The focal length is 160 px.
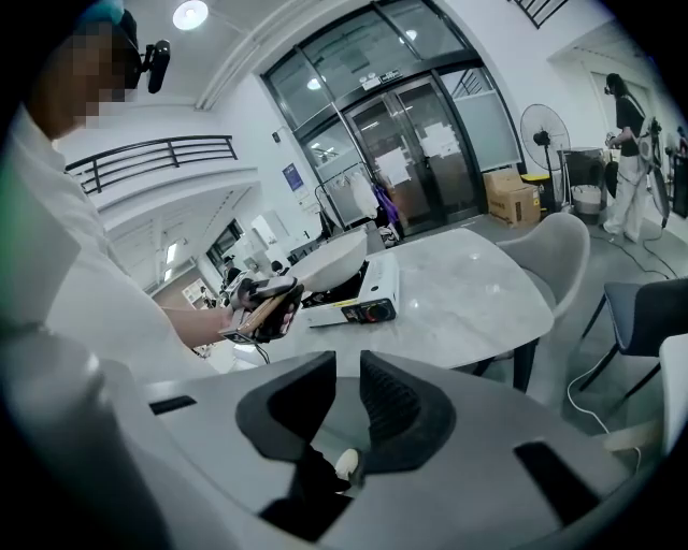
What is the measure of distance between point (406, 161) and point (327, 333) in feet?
9.40

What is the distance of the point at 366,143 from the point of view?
90.20 inches

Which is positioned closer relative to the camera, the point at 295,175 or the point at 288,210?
the point at 295,175

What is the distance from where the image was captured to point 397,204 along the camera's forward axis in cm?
270.3

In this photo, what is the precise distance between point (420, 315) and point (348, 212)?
2.94m

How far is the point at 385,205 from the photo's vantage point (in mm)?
2390

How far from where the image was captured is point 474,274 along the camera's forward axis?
0.39m

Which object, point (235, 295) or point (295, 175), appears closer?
point (235, 295)

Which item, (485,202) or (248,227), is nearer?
(485,202)

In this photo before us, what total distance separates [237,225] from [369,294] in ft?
16.77

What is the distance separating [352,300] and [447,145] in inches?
116.61

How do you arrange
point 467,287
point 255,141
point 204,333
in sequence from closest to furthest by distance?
point 204,333 → point 467,287 → point 255,141

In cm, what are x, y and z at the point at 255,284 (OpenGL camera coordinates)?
(-19.2, -2.3, -31.2)

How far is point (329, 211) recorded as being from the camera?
2916 mm

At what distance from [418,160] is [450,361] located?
9.596 feet

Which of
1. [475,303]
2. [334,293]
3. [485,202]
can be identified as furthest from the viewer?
[485,202]

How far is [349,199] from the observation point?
2.85m

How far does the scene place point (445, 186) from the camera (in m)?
2.25

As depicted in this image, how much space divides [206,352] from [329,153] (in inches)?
211.37

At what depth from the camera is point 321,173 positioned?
2809mm

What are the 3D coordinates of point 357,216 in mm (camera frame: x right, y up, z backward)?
(187, 1082, -3002)

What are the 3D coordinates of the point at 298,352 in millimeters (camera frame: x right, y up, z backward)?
(-153, -248, -464)

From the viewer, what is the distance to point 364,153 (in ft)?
7.80
